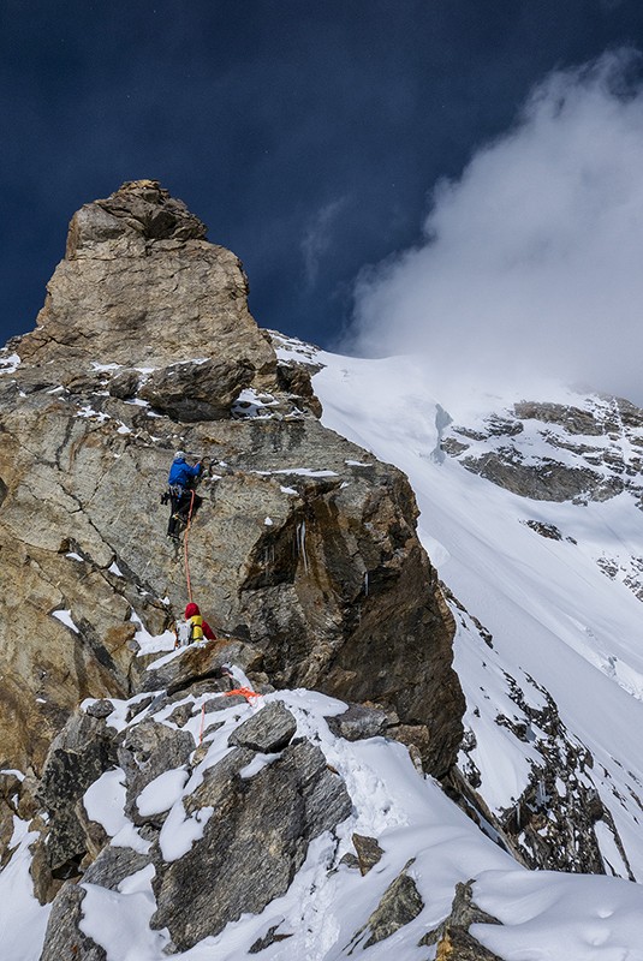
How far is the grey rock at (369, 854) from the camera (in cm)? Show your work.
Edges: (354, 833), (365, 875)
Actual size ≈ 39.6 cm
Apparent size = √((365 - 354)² + (875 - 833)²) = 43 px
Focal length ≈ 580 px
Depth = focal length × actual size / apparent size = 580 × 39.6 / 43 = 534.1 cm
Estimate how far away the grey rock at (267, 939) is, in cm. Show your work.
Edges: (248, 953), (291, 932)
Actual size ≈ 40.8 cm
Apparent size = √((291 - 248)² + (953 - 932)²) = 48 px
Depth = focal length × actual size / apparent size = 580 × 40.8 / 48 = 493.0 cm
